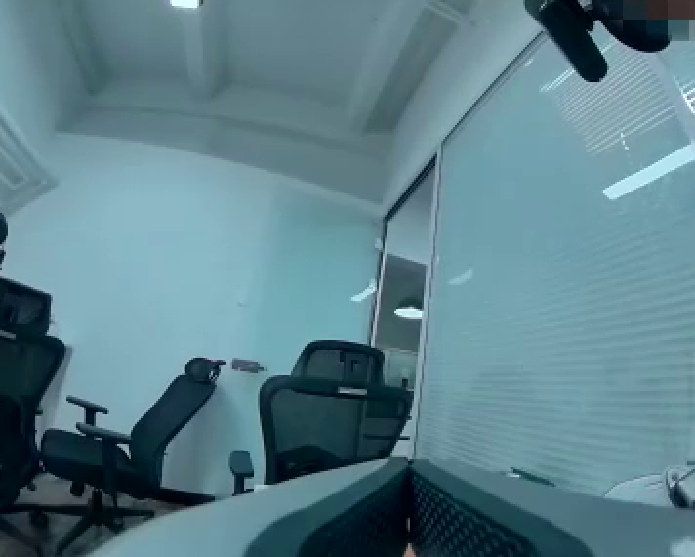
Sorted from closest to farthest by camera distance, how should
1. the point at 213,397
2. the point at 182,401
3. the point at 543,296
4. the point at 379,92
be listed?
the point at 543,296
the point at 182,401
the point at 213,397
the point at 379,92

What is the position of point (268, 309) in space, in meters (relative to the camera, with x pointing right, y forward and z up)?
(-0.548, 2.032, -0.208)

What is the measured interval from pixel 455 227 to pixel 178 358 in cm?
184.5

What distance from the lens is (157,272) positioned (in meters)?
1.955

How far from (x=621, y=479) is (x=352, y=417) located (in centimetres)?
76.5

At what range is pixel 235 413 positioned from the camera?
179.6cm

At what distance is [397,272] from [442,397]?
135.1cm

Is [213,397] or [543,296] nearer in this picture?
[543,296]

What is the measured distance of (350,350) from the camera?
37.65 inches

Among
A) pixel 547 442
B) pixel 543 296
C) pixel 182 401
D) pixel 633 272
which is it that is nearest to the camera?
pixel 633 272

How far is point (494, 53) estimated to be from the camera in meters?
1.229

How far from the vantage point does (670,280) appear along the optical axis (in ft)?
1.147

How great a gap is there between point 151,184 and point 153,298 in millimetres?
902

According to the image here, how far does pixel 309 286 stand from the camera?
213.7 centimetres

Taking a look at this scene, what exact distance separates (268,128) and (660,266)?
112.83 inches

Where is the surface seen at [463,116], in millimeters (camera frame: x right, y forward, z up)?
(574, 1395, 870)

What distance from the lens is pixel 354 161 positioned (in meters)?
2.654

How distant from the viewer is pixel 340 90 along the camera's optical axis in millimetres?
2655

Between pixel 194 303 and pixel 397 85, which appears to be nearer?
pixel 194 303

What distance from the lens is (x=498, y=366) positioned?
76.0 cm

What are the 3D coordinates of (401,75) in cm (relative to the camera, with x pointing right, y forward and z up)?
(41.5, 240.3, 183.9)

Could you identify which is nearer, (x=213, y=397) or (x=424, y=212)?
(x=213, y=397)

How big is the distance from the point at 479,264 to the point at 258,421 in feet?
5.486
